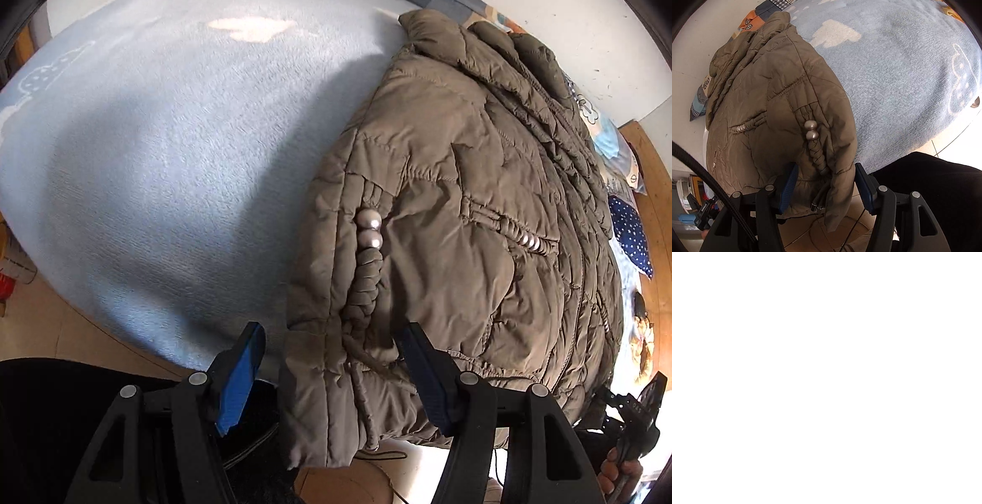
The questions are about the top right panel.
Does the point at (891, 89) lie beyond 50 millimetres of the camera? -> Yep
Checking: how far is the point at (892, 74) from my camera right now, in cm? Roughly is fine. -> 11 centimetres, roughly.
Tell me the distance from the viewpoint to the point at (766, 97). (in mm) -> It's roughly 125 millimetres from the lens.
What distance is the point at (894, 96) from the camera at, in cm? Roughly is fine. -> The camera is 11 centimetres from the point at (894, 96).
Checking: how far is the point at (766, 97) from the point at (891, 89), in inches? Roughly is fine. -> ~6 inches
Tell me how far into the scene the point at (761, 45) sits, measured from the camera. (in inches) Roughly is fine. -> Estimated at 7 inches.
